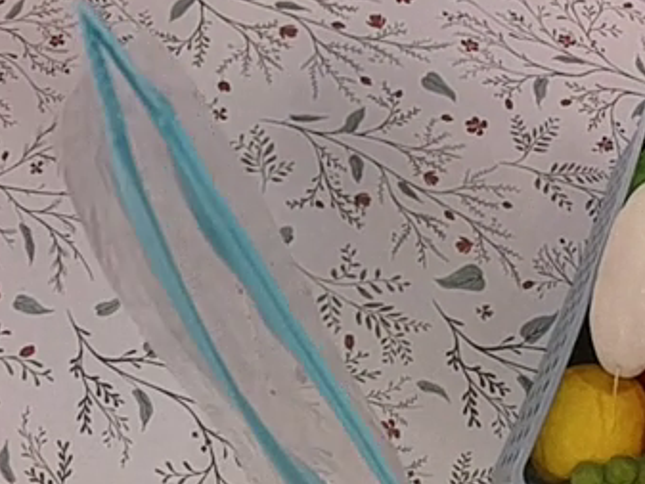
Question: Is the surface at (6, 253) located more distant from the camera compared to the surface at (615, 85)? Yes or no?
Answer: No.

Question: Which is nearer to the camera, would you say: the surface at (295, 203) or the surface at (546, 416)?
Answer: The surface at (546, 416).

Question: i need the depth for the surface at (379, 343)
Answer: 41.9cm.

